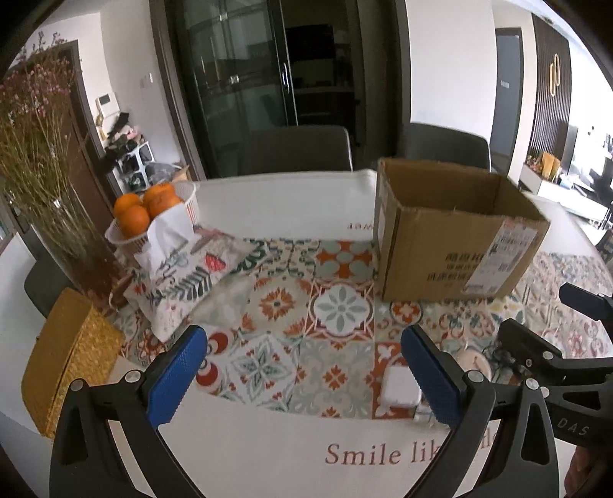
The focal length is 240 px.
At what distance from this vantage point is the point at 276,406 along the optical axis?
23.4 cm

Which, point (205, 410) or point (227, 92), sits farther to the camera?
point (227, 92)

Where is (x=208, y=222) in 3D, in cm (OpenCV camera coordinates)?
(-22.4, -9.0, 51.9)

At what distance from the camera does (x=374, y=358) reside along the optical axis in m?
0.26

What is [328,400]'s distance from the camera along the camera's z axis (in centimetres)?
23.4

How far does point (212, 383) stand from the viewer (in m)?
0.26

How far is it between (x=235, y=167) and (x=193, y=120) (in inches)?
20.38

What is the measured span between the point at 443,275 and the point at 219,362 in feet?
1.03

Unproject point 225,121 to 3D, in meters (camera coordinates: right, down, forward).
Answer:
(-0.561, -0.994, 1.409)

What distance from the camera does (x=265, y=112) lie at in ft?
4.40

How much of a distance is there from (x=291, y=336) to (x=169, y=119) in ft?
5.84

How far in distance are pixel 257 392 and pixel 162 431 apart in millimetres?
152

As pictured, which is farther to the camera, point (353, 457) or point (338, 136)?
point (338, 136)

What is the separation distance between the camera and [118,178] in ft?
4.62

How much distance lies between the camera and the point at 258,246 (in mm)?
436

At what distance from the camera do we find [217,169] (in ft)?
5.54

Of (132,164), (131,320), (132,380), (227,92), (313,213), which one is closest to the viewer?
(132,380)

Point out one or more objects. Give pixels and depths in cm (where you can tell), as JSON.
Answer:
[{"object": "white charger", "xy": [400, 389], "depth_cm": 20.7}, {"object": "woven yellow box", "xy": [65, 363]}, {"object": "floral tissue pouch", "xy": [187, 276], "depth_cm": 32.3}]
